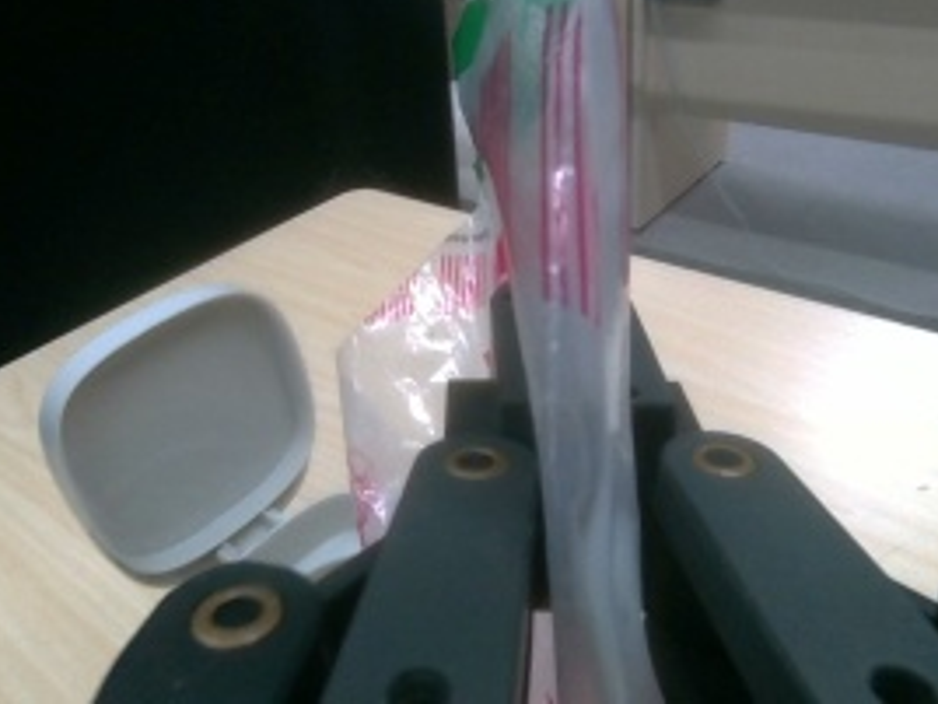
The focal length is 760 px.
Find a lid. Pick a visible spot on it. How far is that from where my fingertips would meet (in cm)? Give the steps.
Where the fingertips would meet: pixel (542, 327), depth ≈ 11.2 cm
Lid: pixel (176, 411), depth ≈ 21.1 cm
Ahead = object depth - fingertip depth = 21.1 - 11.2 = 9.9 cm
Right of the fingertips ≈ -9.4 cm
Down from the fingertips ≈ 2.9 cm
Total distance = √(ahead² + right² + down²) = √(9.9² + (-9.4)² + 2.9²) = 14.0 cm
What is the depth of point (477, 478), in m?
0.071
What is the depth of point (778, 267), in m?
1.760
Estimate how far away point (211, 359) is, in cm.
21.7
